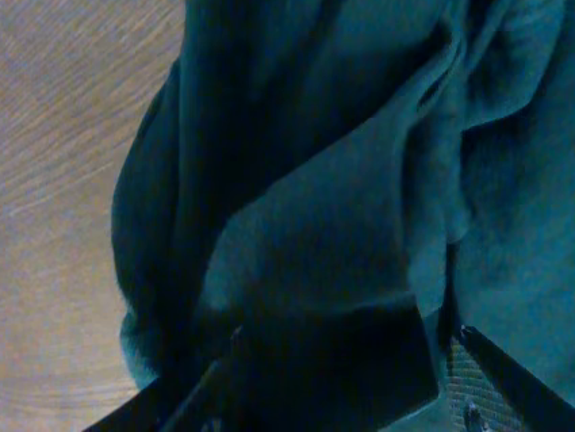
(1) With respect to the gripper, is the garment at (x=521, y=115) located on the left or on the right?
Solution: The answer is right.
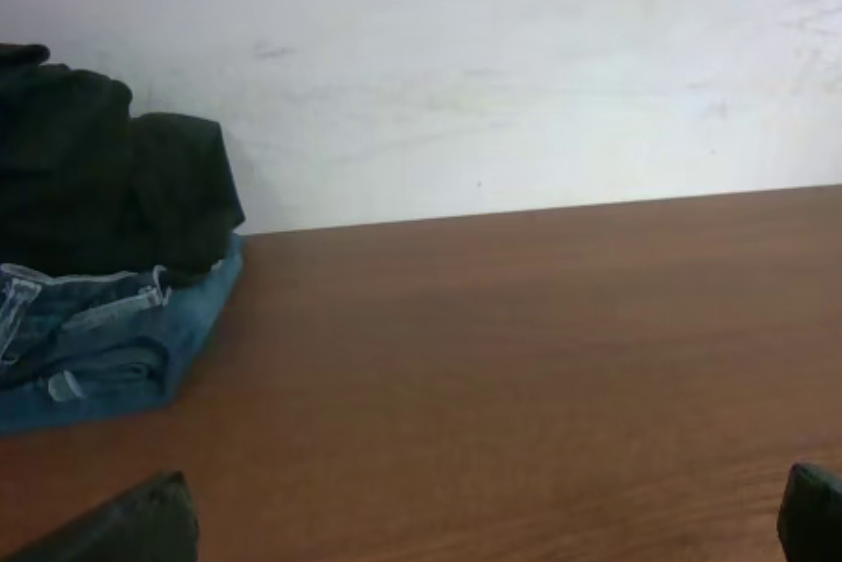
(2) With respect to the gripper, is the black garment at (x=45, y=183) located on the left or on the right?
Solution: The answer is left.
